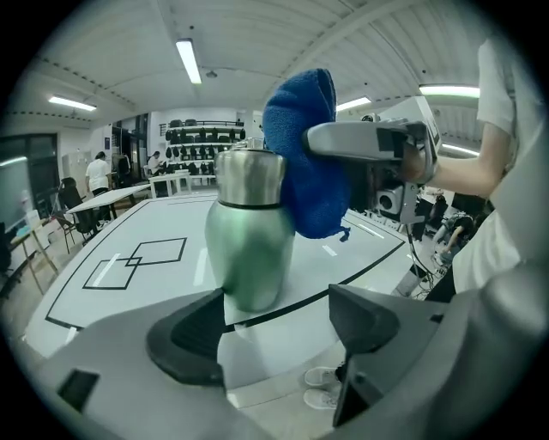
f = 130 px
Q: Does the camera see the green metal drink container at (250, 236) at a greater distance than the surface at (285, 184)?
A: Nope
Q: Range to the surface at (285, 333) (inches)?
A: 3.7 in
Q: For this image, determine the depth of the cloth at (304, 155). [inches]
A: 4.4 in
Q: If I drew a straight line from the green metal drink container at (250, 236) to the surface at (296, 326), how long would it be (inches)?
A: 3.8 in
Q: Say which is more distant from the camera: the surface at (331, 187) or the surface at (173, 199).
A: The surface at (173, 199)
Q: Does the surface at (313, 104) appear closer to the camera than the surface at (203, 137) in this picture?
A: Yep
Q: From this vantage point, how far off is the surface at (296, 326) (inches)?
A: 3.9 in
